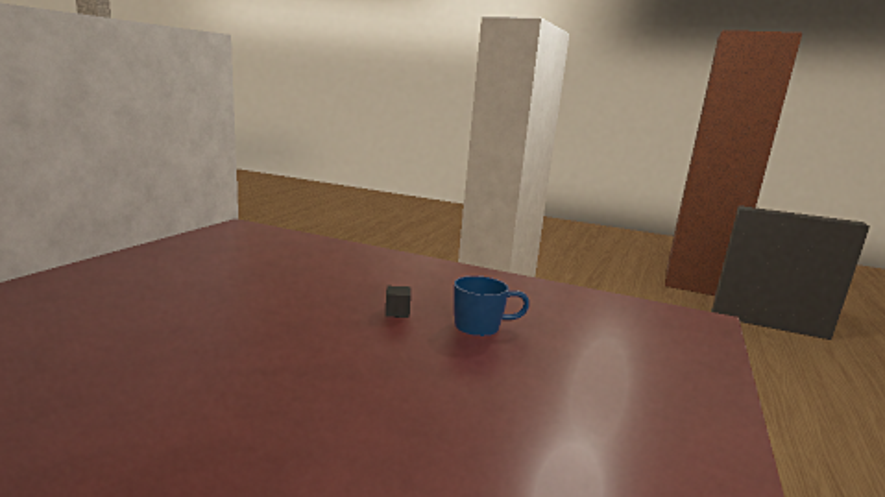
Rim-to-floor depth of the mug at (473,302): 6.5 cm
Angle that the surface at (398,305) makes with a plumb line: 1 deg
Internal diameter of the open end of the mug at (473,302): 8.3 cm
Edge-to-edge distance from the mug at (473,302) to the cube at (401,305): 7.1 cm
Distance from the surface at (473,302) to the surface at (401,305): 13.1 cm
